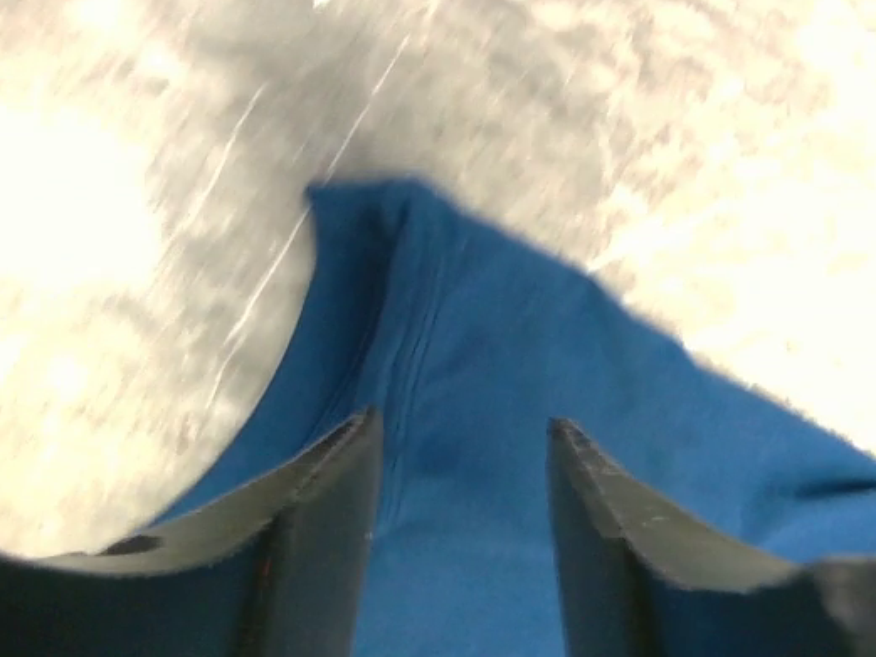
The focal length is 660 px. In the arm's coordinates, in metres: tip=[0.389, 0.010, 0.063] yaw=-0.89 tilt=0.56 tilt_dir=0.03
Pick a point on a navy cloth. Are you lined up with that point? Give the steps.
Navy cloth: at (436, 321)
Where the gripper would land: (411, 346)
Error right in the picture: about 0.007 m
Error up in the picture: about 0.007 m
Picture right, in the arm's axes = (cos(yaw), sin(yaw)) = (cos(-0.89), sin(-0.89)) = (0.629, -0.777)
Picture up, in the arm's axes = (-sin(yaw), cos(yaw)) = (0.777, 0.629)
Move = error right * picture right + error up * picture up = 0.007 * (0.629, -0.777) + 0.007 * (0.777, 0.629) = (0.010, -0.001) m
Target = tip + move = (0.389, 0.010) + (0.010, -0.001) = (0.399, 0.009) m
Length of the move = sqrt(0.010^2 + (-0.001)^2) = 0.010 m
Lined up (within 0.02 m)? 0.010 < 0.02, so yes
